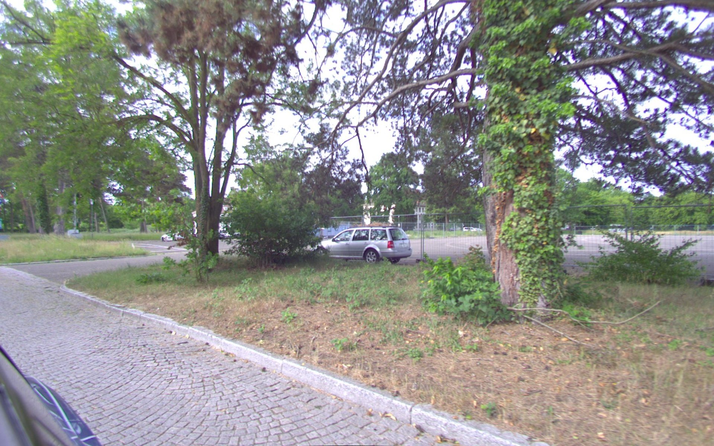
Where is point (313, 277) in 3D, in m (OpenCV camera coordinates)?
(-0.94, 1.33, 9.16)

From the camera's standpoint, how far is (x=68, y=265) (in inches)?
652

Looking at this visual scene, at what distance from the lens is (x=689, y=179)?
8.91 metres

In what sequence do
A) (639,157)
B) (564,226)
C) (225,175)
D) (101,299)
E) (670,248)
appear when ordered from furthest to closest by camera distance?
(225,175) → (639,157) → (670,248) → (101,299) → (564,226)

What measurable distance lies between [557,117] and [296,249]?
10.7m

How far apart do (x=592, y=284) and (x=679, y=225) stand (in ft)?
25.0

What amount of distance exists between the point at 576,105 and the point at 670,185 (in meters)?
11.3

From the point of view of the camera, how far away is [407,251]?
13.9 metres

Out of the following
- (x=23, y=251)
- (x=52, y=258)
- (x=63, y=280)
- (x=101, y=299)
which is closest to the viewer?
(x=101, y=299)

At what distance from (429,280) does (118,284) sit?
709 centimetres

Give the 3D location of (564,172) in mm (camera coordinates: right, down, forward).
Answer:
(2425, -548, 4223)

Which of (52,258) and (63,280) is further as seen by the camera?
(52,258)

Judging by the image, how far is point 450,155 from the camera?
13469 millimetres

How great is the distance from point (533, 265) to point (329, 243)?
36.9ft

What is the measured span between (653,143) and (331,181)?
8951 millimetres

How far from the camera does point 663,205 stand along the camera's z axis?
33.4ft

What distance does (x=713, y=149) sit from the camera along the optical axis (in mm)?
9504

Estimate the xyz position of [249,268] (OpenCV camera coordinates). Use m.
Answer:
(-3.40, 1.53, 12.40)

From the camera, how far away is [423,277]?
8.54 meters

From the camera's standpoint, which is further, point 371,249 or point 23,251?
point 23,251

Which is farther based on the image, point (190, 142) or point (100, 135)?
point (190, 142)

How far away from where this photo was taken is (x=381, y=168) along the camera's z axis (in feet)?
45.1

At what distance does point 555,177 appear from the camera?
169 inches
